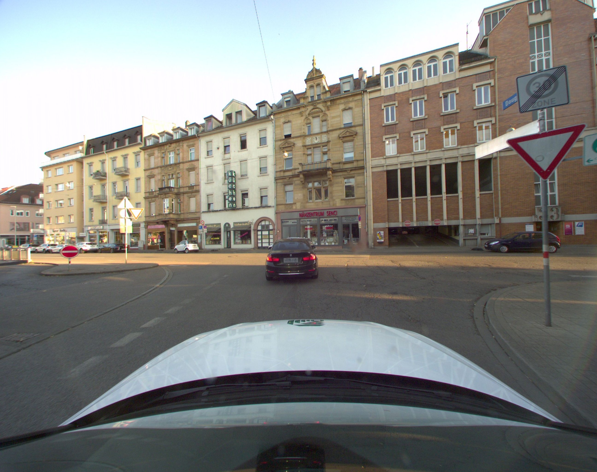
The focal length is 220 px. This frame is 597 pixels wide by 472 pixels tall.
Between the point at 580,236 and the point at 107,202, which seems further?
the point at 107,202

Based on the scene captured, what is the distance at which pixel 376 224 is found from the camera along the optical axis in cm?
2331

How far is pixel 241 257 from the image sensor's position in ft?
53.7

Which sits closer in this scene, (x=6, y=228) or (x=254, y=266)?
(x=254, y=266)

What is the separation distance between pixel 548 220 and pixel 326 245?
747 inches

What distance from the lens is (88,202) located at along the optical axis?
40.5 metres

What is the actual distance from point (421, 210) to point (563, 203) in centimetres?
1028

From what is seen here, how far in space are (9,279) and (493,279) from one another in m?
18.7

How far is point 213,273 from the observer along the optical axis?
9.72m

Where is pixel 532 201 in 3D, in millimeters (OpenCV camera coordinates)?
(19530, -2768, 18959)

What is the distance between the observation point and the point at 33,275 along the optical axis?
34.6 ft

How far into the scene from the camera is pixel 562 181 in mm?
18310

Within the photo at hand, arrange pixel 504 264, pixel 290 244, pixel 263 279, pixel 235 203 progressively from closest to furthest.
pixel 290 244, pixel 263 279, pixel 504 264, pixel 235 203

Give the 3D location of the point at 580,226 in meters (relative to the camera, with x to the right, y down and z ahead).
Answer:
(22.30, -0.63, 17.93)

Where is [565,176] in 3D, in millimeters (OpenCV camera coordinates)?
(21486, -4709, 18235)

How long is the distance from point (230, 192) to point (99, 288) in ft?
72.4

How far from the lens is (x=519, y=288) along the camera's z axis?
5671 millimetres

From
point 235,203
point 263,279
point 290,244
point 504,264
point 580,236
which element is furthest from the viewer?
point 235,203

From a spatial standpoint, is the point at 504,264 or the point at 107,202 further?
the point at 107,202

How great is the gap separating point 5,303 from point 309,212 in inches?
865

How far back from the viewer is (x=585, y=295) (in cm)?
482

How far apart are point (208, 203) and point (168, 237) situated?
871 cm

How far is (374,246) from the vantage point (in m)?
23.3
